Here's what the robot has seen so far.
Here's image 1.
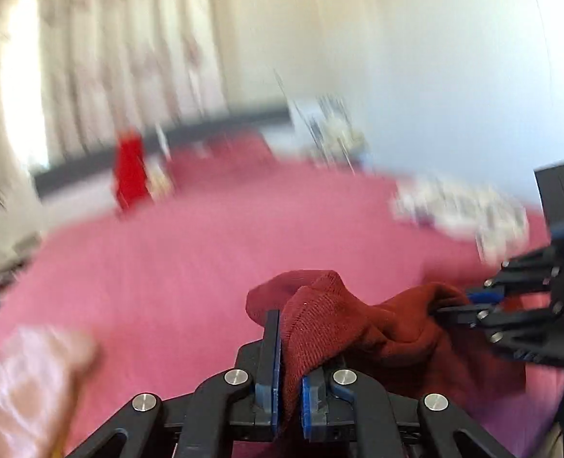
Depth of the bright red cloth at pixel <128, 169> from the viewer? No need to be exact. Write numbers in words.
one hundred sixty-two centimetres
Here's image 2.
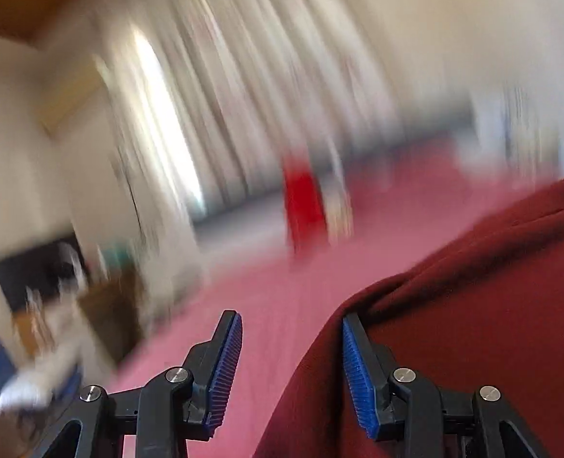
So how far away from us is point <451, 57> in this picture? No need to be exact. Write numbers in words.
one hundred thirty-five centimetres
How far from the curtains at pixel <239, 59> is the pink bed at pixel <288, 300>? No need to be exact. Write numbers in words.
one hundred forty-nine centimetres
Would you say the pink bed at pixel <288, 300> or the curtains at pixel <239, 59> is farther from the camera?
the curtains
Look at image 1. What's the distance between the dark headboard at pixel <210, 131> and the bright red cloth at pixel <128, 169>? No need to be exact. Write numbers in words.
fifty-nine centimetres
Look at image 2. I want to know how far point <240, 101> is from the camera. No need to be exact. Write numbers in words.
one hundred sixty-five centimetres
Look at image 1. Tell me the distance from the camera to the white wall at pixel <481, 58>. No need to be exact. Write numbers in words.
one hundred nine centimetres
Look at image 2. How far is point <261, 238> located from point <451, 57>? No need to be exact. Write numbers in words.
one hundred sixty-two centimetres
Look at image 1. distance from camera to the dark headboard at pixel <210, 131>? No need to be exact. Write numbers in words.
one hundred eighty-six centimetres
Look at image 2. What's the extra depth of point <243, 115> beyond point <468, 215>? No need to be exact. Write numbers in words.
eighty-seven centimetres
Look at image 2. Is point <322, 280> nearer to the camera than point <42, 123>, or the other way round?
point <322, 280>
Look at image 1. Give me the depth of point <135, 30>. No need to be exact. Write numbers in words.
one hundred forty-six centimetres
